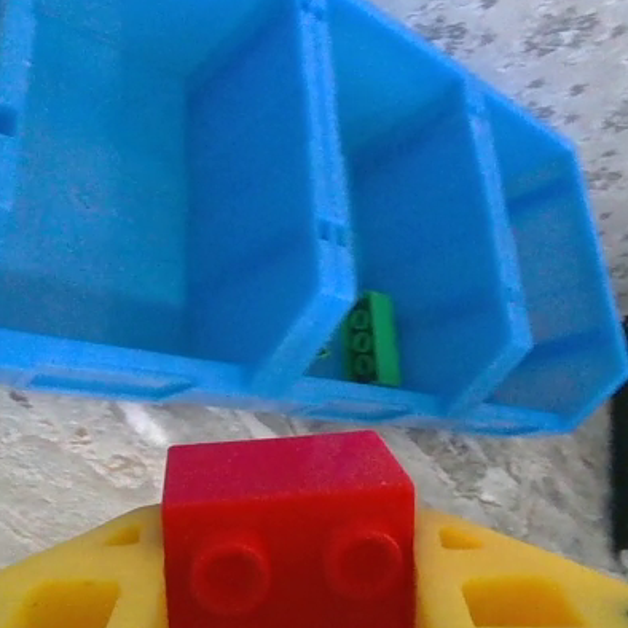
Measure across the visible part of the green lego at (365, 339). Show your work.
Physical size ≈ 3.7 cm
Endpoints: (341, 339), (396, 339)
Size in the image = 396 - 341 = 55 px
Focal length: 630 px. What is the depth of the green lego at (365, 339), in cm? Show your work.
Depth = focal length * physical size / size in the image = 630 * 3.7 / 55 = 42.4 cm
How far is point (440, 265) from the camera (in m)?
0.417
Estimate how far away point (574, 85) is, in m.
0.476
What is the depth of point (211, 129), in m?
0.380
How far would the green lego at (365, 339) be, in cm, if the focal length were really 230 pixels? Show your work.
Depth = focal length * physical size / size in the image = 230 * 3.7 / 55 = 15.5 cm
